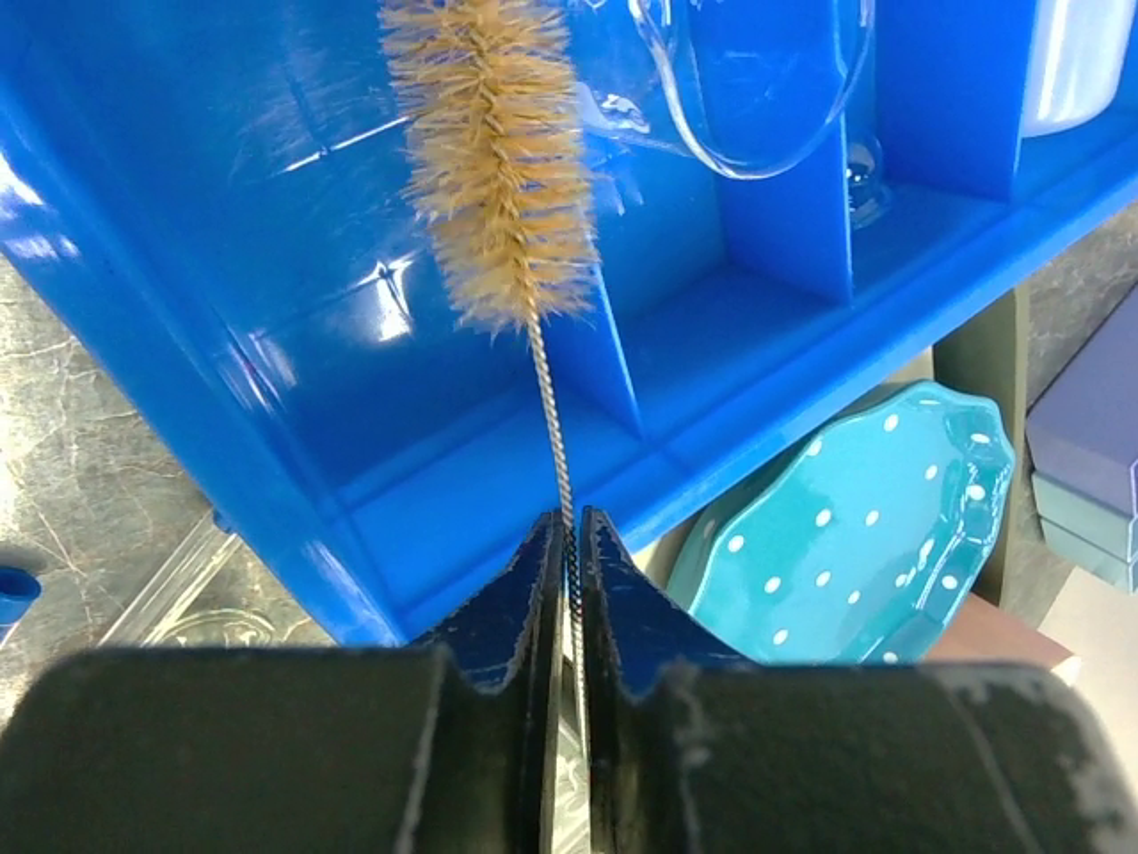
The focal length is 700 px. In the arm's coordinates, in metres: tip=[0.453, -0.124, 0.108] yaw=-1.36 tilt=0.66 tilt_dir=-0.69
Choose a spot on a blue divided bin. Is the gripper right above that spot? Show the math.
Blue divided bin: at (203, 169)
Going straight down, the gripper lands at: (425, 377)
Error right in the picture ≈ -0.048 m
Error up in the picture ≈ 0.066 m
Picture right, in the arm's axes = (cos(yaw), sin(yaw)) = (cos(-1.36), sin(-1.36)) = (0.209, -0.978)
Picture up, in the arm's axes = (-sin(yaw), cos(yaw)) = (0.978, 0.209)
Move = error right × picture right + error up × picture up = -0.048 × (0.209, -0.978) + 0.066 × (0.978, 0.209) = (0.055, 0.061) m
New position = tip + move = (0.453, -0.124) + (0.055, 0.061) = (0.508, -0.063) m
Distance to move = √(0.055² + 0.061²) = 0.082 m
Lined up (within 0.02 m)? 0.082 ≥ 0.02, so no
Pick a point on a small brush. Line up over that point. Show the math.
Small brush: at (480, 66)
Going straight down, the gripper lands at: (425, 377)
Error right in the picture ≈ -0.019 m (measured in the arm's xy plane; from this camera angle, the point appears right of the landing spot)
Error up in the picture ≈ 0.086 m
Picture right, in the arm's axes = (cos(yaw), sin(yaw)) = (cos(-1.36), sin(-1.36)) = (0.209, -0.978)
Picture up, in the arm's axes = (-sin(yaw), cos(yaw)) = (0.978, 0.209)
Move = error right × picture right + error up × picture up = -0.019 × (0.209, -0.978) + 0.086 × (0.978, 0.209) = (0.080, 0.037) m
New position = tip + move = (0.453, -0.124) + (0.080, 0.037) = (0.533, -0.087) m
Distance to move = √(0.080² + 0.037²) = 0.088 m
Lined up before the move (within 0.02 m)? 0.088 ≥ 0.02, so no
